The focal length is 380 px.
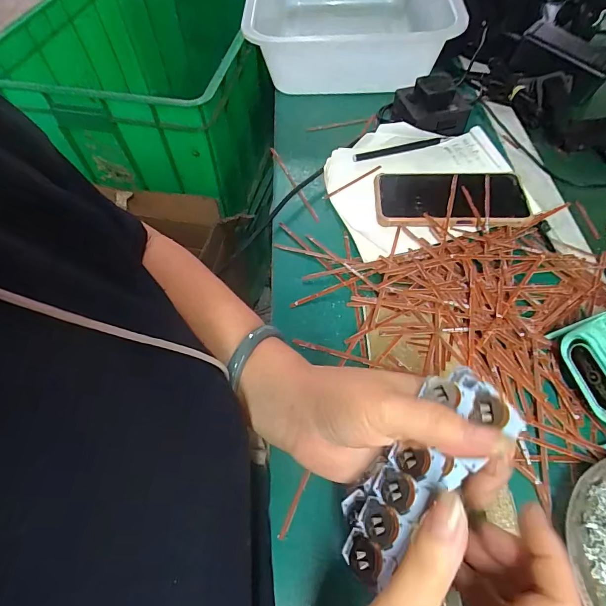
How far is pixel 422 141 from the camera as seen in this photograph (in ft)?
1.596

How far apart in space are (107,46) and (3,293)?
142.3 cm

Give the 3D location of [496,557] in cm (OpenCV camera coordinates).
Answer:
(9.9, 13.1, 19.8)

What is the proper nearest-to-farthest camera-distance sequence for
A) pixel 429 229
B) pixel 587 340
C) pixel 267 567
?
pixel 267 567, pixel 587 340, pixel 429 229

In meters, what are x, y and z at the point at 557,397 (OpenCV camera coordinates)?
(0.212, 0.078, 0.319)

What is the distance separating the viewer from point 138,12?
113.0 centimetres

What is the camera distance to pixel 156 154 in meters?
0.743

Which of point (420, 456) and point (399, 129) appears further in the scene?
point (399, 129)

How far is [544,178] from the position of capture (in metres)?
0.480

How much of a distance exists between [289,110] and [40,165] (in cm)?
47.3

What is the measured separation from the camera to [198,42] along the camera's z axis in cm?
109.8

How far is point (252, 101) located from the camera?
93.5cm

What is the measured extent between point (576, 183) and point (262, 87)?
27.54 inches

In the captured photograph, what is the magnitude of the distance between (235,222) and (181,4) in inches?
28.89

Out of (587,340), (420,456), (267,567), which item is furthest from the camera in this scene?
(587,340)

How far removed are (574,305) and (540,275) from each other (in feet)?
0.139

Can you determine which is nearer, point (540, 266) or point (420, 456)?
point (420, 456)

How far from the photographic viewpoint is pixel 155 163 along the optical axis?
29.90 inches

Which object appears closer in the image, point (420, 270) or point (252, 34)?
point (420, 270)

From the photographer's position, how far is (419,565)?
0.536ft

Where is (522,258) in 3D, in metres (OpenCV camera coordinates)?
(0.221, -0.044, 0.386)

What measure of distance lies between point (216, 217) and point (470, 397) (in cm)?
66.9

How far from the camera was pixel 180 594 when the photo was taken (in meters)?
0.232
